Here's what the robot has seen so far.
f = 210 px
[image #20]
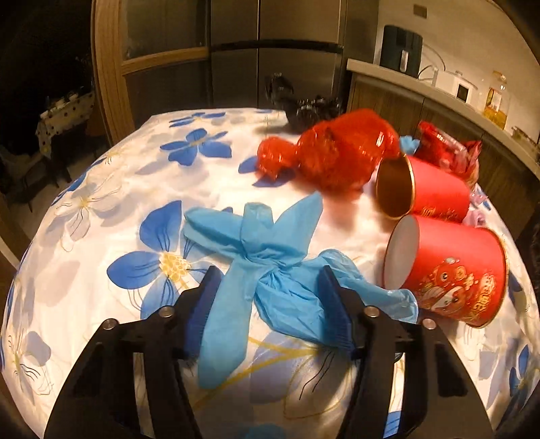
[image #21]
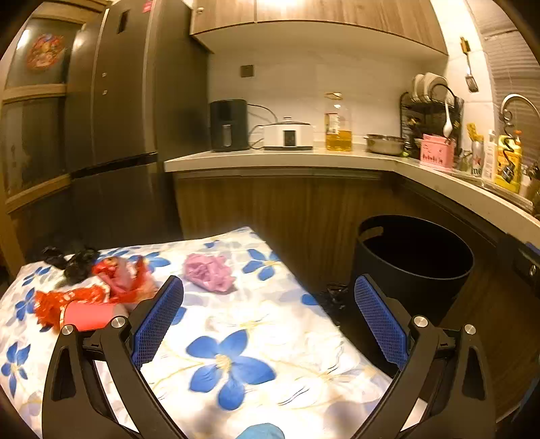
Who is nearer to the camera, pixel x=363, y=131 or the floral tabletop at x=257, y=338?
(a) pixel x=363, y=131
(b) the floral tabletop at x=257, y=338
(b) the floral tabletop at x=257, y=338
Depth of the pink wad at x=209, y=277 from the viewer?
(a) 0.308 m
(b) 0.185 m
(a) 0.308 m
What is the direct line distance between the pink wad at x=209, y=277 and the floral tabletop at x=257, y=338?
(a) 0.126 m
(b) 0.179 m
(a) 0.126 m
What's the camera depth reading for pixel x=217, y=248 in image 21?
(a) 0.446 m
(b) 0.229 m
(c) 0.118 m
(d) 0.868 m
(a) 0.446 m
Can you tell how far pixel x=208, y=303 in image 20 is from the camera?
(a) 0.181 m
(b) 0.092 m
(b) 0.092 m
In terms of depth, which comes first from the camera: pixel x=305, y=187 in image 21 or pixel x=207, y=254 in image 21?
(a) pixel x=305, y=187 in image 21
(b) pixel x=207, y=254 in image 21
(b) pixel x=207, y=254 in image 21
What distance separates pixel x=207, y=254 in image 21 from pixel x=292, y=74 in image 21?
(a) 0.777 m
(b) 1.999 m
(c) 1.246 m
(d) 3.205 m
(c) 1.246 m
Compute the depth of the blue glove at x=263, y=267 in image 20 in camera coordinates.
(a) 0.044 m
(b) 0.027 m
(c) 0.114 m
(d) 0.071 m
(c) 0.114 m
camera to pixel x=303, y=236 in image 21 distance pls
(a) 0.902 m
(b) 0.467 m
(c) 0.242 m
(a) 0.902 m
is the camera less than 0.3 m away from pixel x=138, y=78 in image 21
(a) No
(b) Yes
(a) No
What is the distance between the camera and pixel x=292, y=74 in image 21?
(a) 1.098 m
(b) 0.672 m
(a) 1.098 m
